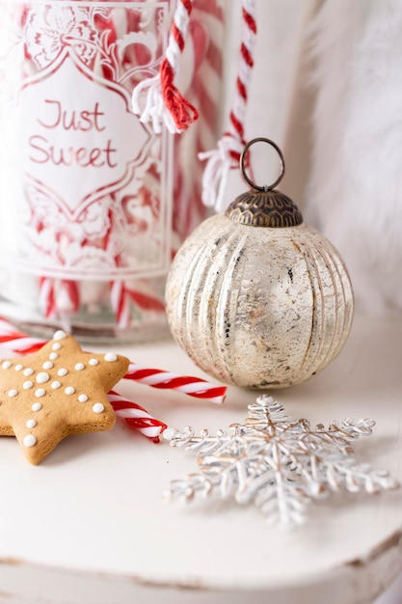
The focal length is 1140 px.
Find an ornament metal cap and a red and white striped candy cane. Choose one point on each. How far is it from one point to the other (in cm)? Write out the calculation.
Ornament metal cap: at (264, 200), depth ≈ 47.1 cm
Red and white striped candy cane: at (176, 383), depth ≈ 49.5 cm
Gap in the image plane ≈ 8.6 cm
Depth gap = 49.5 - 47.1 = 2.4 cm
Distance = sqrt(gap in the image plane^2 + depth gap^2) = sqrt(8.6^2 + 2.4^2) = 8.9 cm
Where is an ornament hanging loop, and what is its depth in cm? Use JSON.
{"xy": [244, 169], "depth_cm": 48.6}
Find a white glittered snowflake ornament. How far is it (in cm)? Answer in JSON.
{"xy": [278, 462], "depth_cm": 42.5}
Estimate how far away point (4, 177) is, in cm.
53.0
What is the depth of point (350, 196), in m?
0.565
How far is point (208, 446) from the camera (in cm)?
44.4
